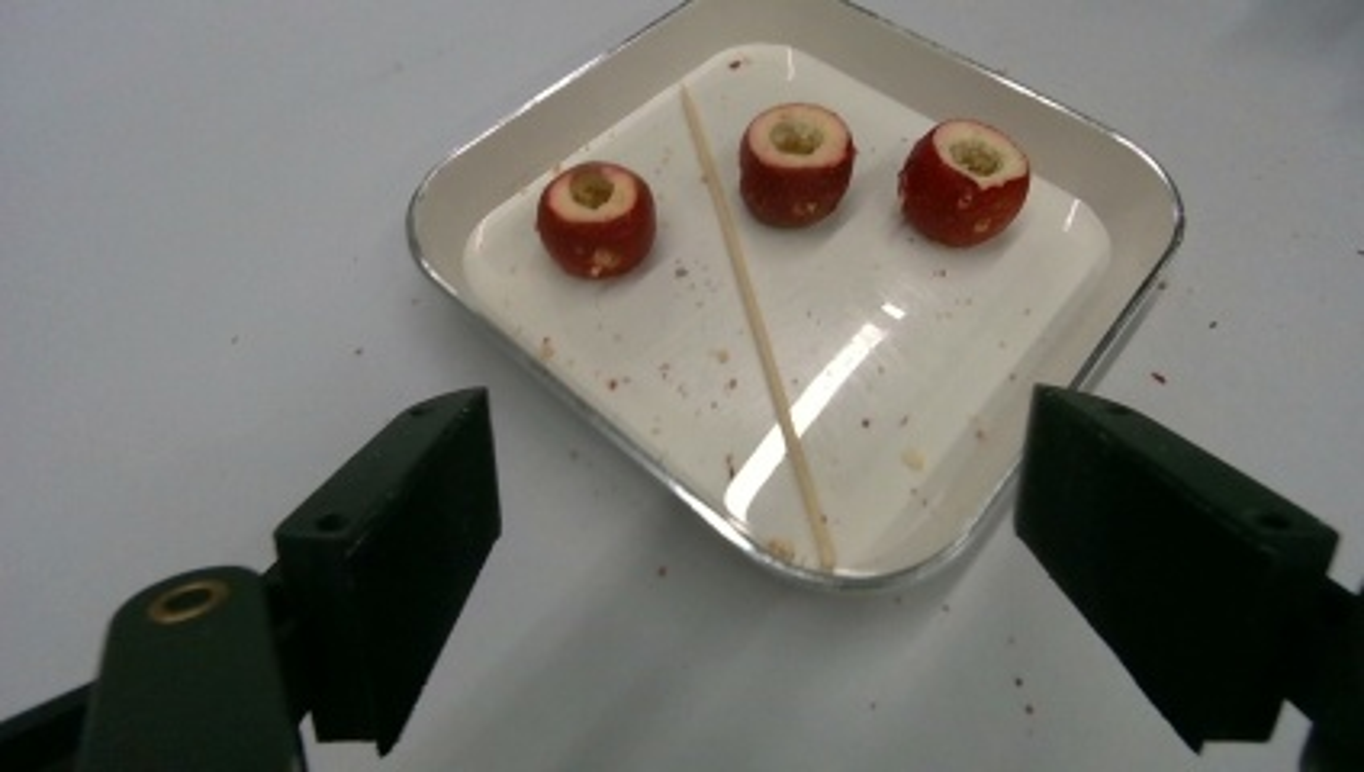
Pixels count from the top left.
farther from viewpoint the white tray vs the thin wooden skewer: white tray
